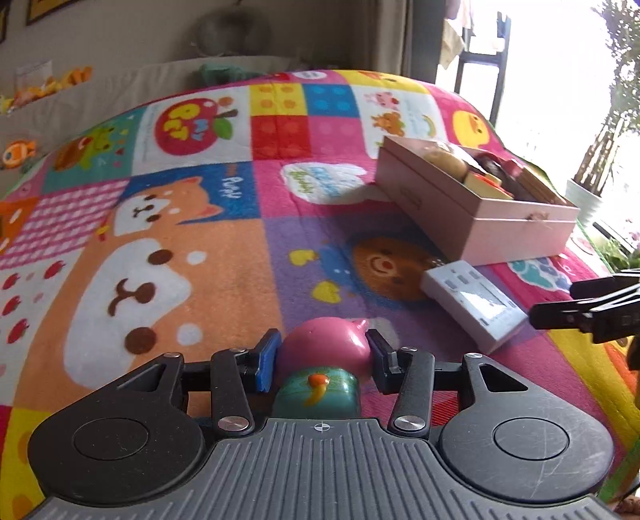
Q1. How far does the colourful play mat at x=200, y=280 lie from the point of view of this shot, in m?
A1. 0.21 m.

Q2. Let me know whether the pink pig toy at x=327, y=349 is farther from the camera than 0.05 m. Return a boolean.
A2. True

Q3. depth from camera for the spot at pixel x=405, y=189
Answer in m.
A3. 0.32 m.

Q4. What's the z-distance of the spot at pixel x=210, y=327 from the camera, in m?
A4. 0.18 m.

